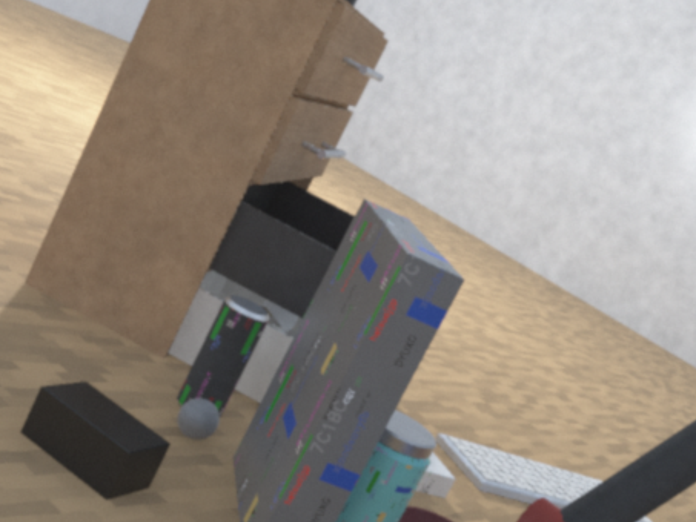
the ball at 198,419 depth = 3.4 feet
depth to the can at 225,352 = 3.6 feet
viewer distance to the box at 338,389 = 2.7 feet
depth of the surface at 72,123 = 7.8 feet
